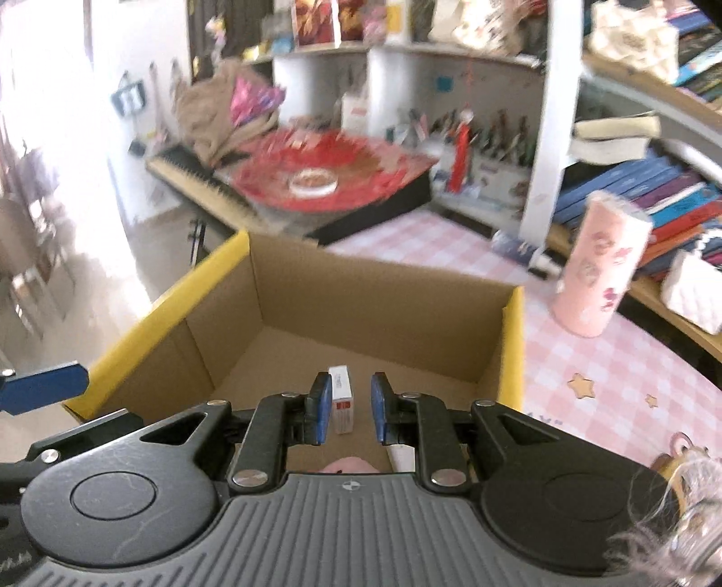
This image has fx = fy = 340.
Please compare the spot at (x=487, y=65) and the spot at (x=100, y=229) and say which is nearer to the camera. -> The spot at (x=487, y=65) sits closer.
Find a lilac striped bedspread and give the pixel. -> I can't tell, because I don't see any lilac striped bedspread.
